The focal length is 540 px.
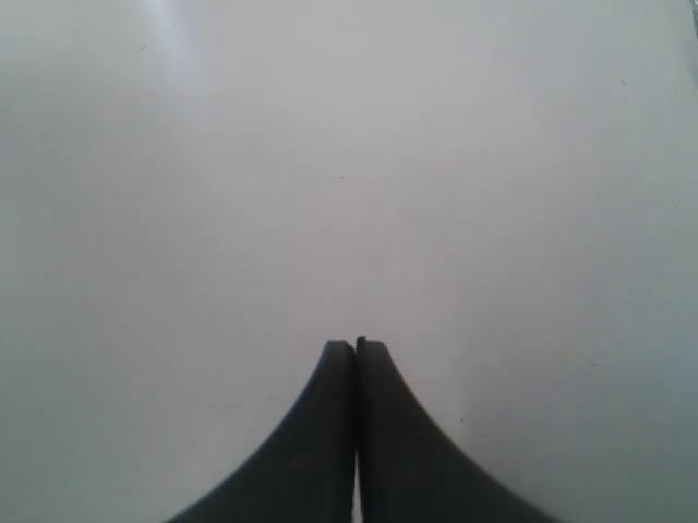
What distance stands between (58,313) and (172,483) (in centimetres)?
11.1

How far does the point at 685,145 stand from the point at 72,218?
36.2cm

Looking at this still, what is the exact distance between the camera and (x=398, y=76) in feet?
1.277

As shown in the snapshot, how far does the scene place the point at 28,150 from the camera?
359mm

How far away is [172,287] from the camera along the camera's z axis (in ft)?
0.902

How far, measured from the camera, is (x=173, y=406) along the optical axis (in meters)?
0.232

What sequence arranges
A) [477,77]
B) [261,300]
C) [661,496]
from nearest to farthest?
[661,496] < [261,300] < [477,77]

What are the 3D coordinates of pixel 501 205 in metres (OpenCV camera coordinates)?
(0.086, -0.018, 0.301)

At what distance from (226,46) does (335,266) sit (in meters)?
0.246

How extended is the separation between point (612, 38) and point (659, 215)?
17.9 centimetres

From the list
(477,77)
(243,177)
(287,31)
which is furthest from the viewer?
(287,31)

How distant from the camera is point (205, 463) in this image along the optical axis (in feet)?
0.706

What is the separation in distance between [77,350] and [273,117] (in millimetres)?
193

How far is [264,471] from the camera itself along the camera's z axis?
7.0 cm

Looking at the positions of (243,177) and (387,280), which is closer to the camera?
(387,280)

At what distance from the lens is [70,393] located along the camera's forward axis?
0.239 m

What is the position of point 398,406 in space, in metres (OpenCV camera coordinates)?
(0.008, 0.028, 0.087)

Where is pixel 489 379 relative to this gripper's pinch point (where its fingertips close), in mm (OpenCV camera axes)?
(59, 29, 112)

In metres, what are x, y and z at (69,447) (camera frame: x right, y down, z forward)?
(-0.114, 0.086, 0.223)

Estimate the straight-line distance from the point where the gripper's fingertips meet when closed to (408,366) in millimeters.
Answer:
124

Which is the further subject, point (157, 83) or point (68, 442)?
point (157, 83)

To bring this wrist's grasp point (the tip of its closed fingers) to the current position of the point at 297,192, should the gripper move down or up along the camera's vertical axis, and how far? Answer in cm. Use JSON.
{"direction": "up", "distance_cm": 5.9}

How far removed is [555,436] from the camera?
8.44 inches

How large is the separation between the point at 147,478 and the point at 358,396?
0.160m

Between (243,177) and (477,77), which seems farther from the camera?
(477,77)

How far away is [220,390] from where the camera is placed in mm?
235

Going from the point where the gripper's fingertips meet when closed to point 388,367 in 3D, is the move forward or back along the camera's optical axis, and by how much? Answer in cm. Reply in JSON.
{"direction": "back", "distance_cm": 2.0}
